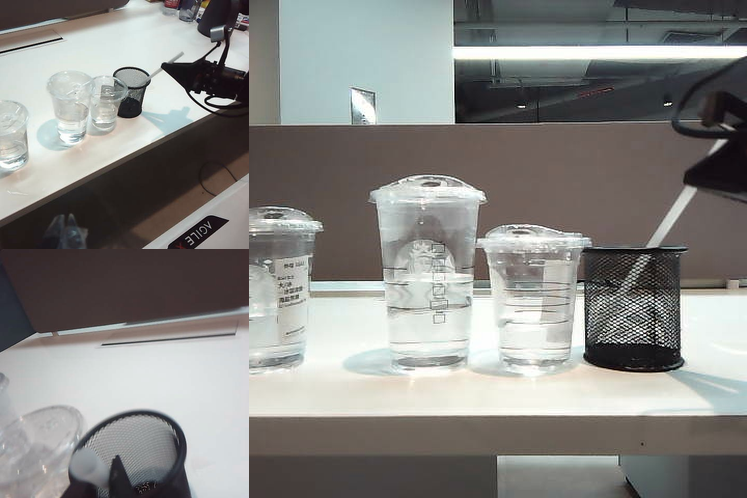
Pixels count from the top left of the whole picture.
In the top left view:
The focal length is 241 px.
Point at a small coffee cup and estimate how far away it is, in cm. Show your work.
Position in the image: (105, 103)
Endpoints: (103, 130), (111, 76)
Apparent size = √((111 - 103)² + (130 - 76)²) = 55 px
True size ≈ 12.9 cm
Depth = focal length × true size / apparent size = 241 × 12.9 / 55 = 56.5 cm
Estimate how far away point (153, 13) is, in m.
1.15
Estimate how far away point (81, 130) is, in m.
0.54
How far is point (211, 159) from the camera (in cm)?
147.2
